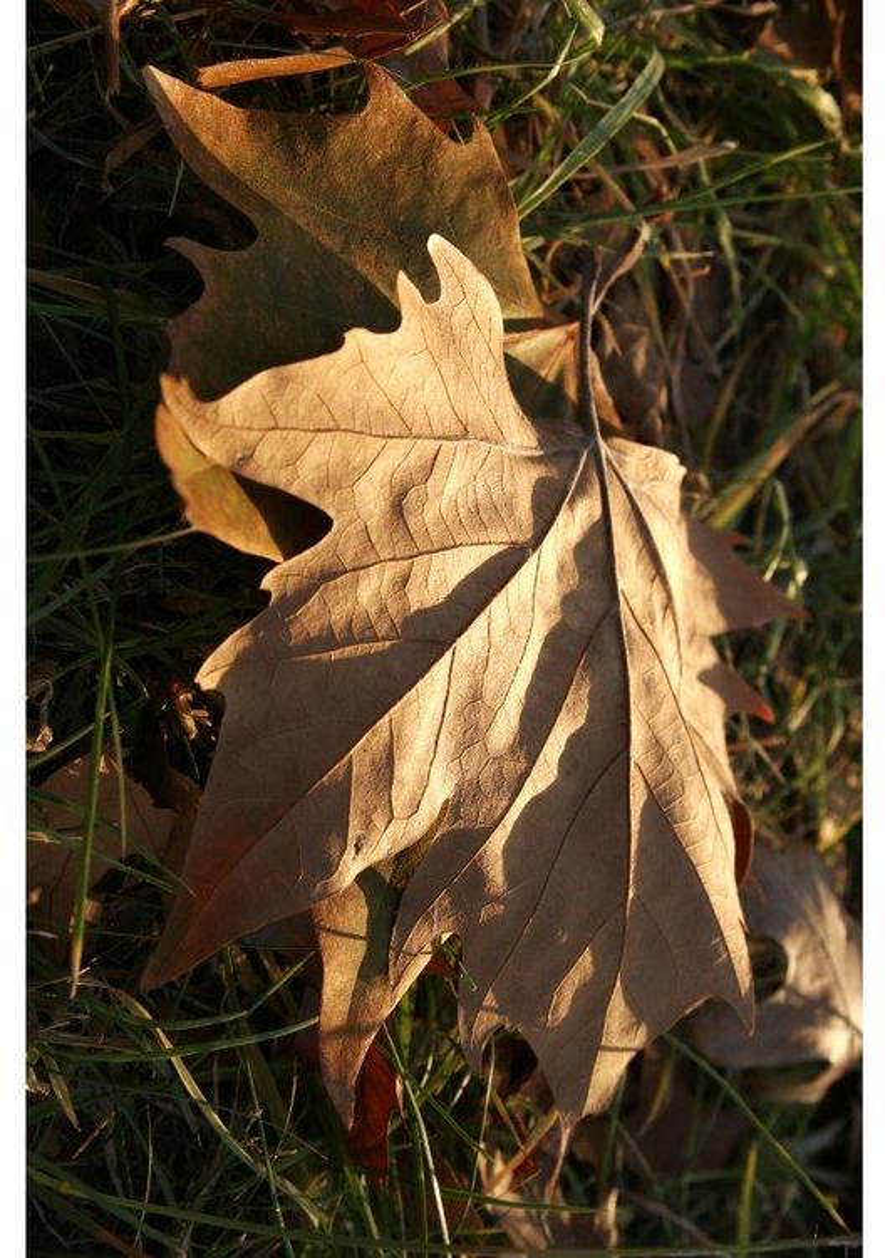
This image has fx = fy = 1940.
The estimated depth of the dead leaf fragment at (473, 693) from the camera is 39.4cm.
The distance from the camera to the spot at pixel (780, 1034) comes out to 52.3cm.
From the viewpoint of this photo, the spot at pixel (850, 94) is 51.5cm away.
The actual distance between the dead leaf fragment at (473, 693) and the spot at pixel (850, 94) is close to 22.1cm.
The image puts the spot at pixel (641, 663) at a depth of 42.2cm.
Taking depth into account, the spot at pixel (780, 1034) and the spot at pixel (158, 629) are 21.3cm apart.
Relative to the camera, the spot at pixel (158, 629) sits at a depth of 42.0cm.
